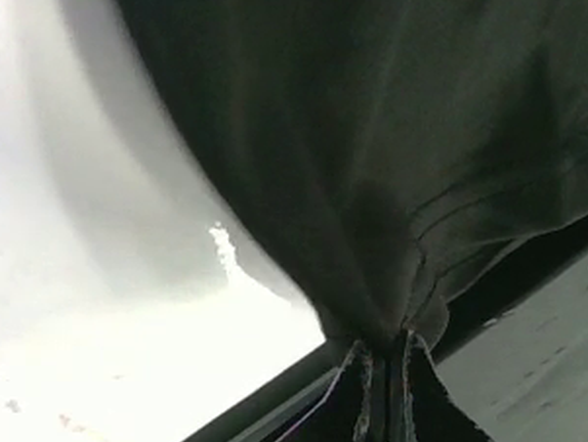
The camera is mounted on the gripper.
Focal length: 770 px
Guess how far the point at (581, 180) is from the lens. (in m) Return JSON.
Answer:
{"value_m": 0.202}
Determine whether the point at (352, 112) is positioned at a distance of less than 0.2 meters from the camera. Return JSON.
Answer:
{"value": true}
How far back from the lens is the point at (151, 90), in m? Return JSON.
Answer:
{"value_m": 0.135}
The point at (131, 47) — depth, in m? Return JSON.
Answer:
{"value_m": 0.129}
